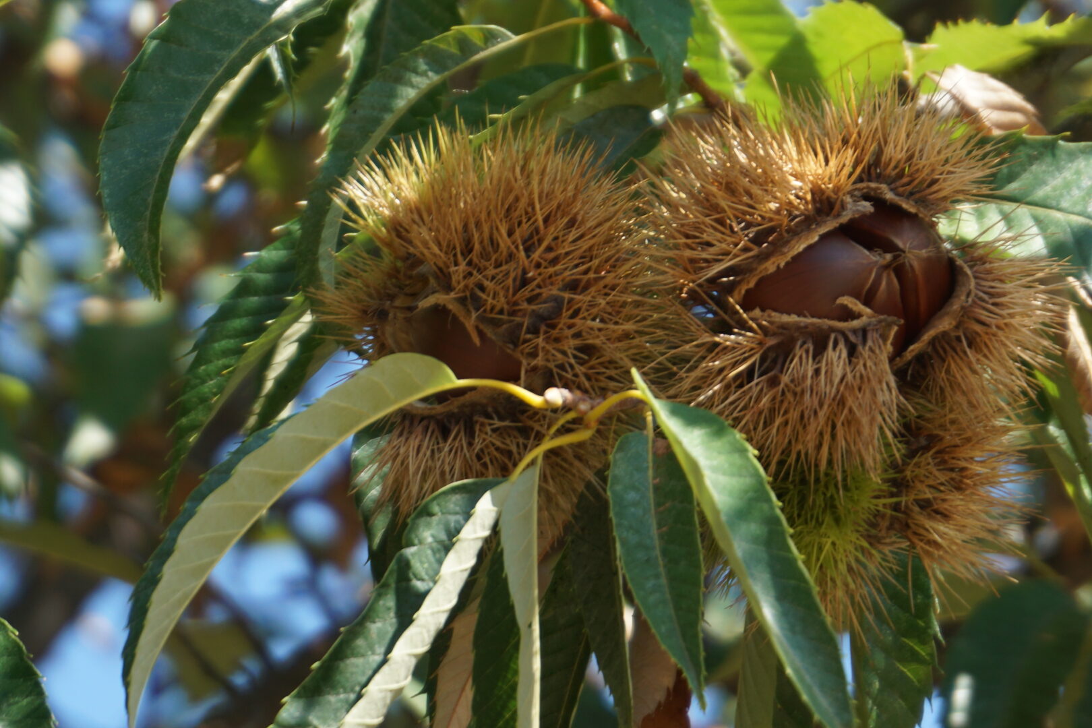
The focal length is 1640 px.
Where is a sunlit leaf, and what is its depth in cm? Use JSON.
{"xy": [660, 548], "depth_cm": 26.8}
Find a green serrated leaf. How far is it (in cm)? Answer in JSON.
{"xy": [232, 343], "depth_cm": 34.7}
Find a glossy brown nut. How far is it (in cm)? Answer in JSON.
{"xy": [819, 280], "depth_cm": 29.5}
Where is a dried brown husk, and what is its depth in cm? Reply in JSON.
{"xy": [853, 375], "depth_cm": 28.9}
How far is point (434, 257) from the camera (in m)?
0.304
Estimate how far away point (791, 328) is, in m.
0.296
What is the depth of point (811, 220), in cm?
29.9
